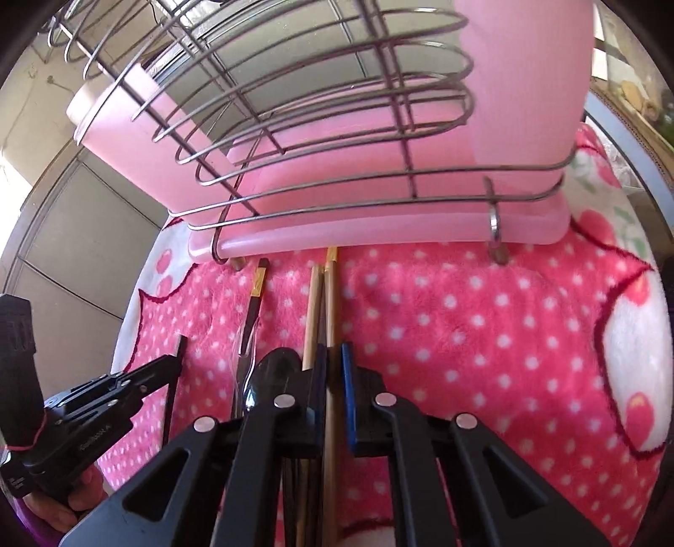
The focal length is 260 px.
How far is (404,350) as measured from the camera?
129 mm

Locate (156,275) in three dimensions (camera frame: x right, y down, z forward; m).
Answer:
(-0.212, -0.013, 0.255)

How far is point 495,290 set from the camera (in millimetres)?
120

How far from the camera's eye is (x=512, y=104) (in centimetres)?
6.0

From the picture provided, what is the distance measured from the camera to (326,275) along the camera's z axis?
0.511 ft

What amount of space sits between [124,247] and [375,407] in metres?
0.917

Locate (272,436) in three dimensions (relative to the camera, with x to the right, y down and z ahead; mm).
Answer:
(-18, 42, 63)

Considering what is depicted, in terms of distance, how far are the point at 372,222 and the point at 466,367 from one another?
0.087 meters

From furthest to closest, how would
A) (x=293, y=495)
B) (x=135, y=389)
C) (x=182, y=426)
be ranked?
(x=182, y=426)
(x=135, y=389)
(x=293, y=495)

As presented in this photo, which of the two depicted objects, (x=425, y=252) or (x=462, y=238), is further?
(x=425, y=252)

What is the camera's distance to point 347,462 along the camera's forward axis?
0.368 ft

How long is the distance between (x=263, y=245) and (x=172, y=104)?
0.381 feet

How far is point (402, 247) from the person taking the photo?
0.156 metres

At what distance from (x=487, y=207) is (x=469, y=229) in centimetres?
1.5

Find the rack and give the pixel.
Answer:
(337, 139)

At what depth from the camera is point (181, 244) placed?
258 mm

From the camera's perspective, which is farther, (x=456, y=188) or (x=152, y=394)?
(x=152, y=394)

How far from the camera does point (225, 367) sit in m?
0.160

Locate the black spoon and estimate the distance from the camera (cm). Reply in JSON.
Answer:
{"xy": [274, 375], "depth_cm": 13.8}
